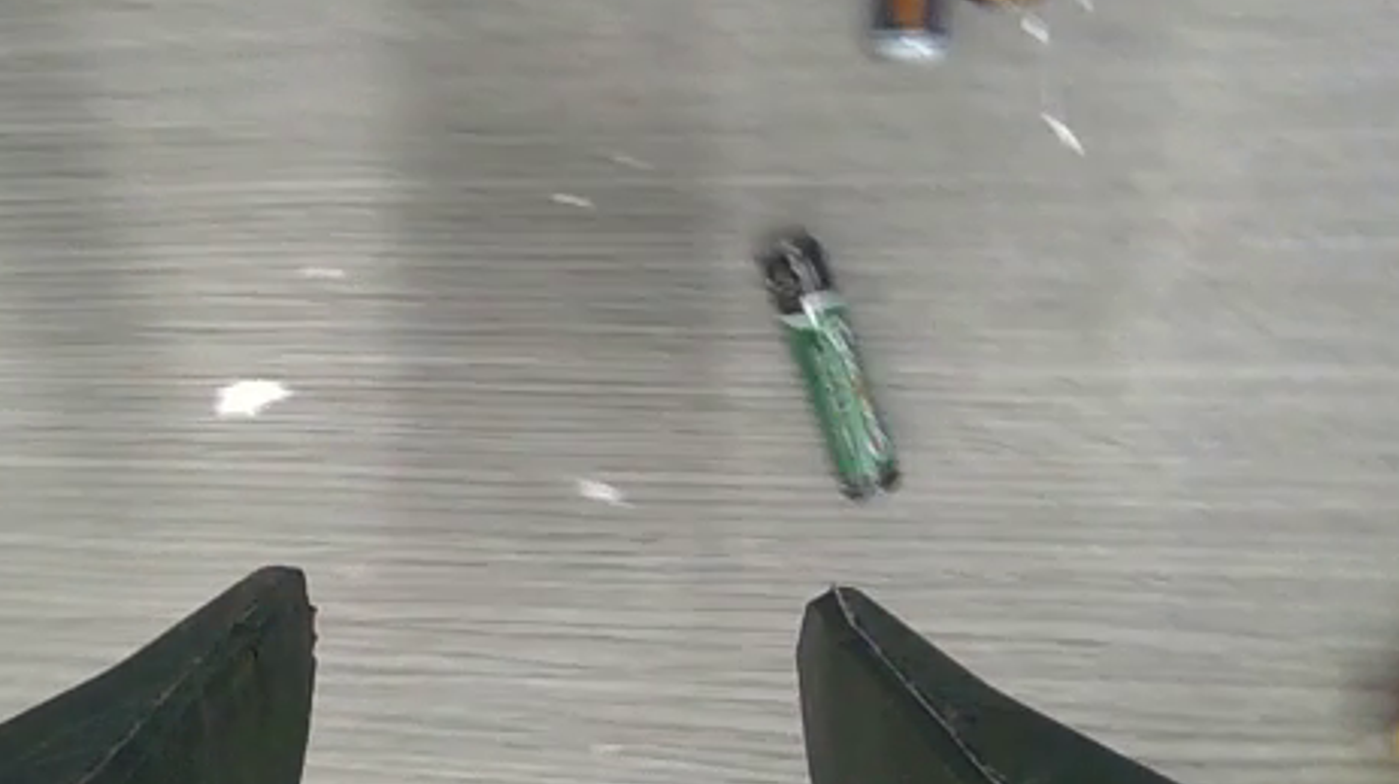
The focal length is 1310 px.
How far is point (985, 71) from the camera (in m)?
0.203
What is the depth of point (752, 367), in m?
0.223
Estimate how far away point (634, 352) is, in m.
0.224
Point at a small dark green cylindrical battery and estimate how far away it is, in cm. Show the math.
Position in the image: (810, 301)
Endpoints: (783, 234), (878, 492)
Span in the image = sqrt((878 - 783)**2 + (492 - 234)**2) = 275 px
Physical span ~ 4.7 cm
Depth = focal length * physical span / span in the image = 1310 * 4.7 / 275 = 22.4 cm
